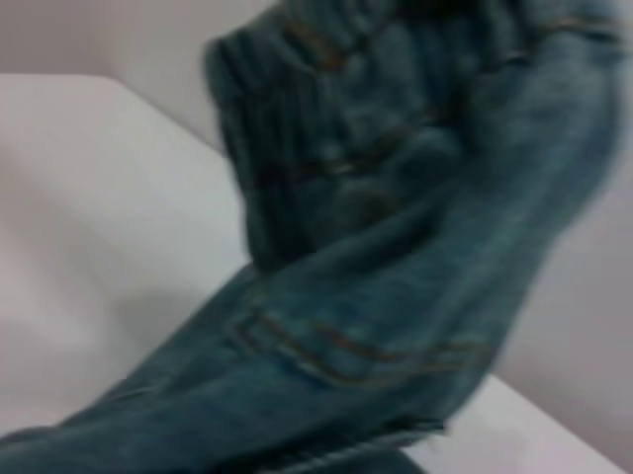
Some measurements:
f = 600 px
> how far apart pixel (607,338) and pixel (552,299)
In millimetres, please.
38
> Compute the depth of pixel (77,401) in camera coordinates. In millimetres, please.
286
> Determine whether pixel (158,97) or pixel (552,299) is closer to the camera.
pixel (552,299)
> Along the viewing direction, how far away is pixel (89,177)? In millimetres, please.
484
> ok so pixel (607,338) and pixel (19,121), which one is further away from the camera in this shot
pixel (19,121)
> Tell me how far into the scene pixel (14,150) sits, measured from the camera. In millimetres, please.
488
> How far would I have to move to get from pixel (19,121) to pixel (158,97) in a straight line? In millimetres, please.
151
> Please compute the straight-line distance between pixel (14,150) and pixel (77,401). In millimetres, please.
284
